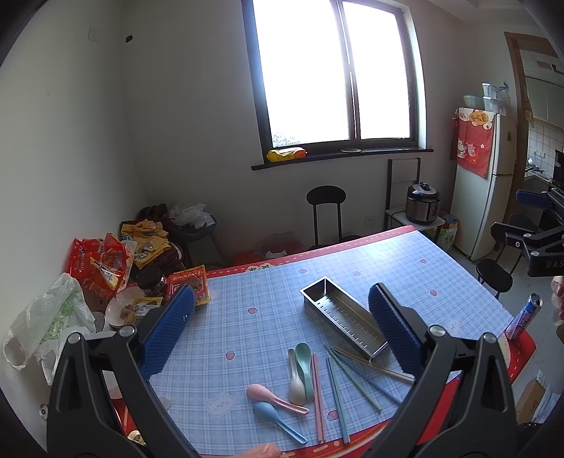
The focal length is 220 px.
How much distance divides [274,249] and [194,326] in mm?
994

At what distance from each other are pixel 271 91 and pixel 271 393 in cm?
154.5

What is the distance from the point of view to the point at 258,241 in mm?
1561

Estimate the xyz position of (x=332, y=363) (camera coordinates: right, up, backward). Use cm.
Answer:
(11.7, -31.8, -42.4)

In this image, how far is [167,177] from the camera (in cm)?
124.4

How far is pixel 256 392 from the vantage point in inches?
14.28

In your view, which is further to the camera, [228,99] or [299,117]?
[299,117]

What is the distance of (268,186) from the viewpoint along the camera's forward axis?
4.644ft

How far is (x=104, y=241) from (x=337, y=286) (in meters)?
0.86

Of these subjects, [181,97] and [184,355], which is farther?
[181,97]

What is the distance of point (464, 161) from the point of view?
136.7 cm

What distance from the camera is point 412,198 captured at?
1.37 m

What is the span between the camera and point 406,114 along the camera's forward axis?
4.958 feet

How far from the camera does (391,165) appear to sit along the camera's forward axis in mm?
1527

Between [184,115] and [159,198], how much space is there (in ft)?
1.85

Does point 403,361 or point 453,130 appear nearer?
point 403,361

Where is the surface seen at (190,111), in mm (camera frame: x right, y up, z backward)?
(-559, 701, -1107)
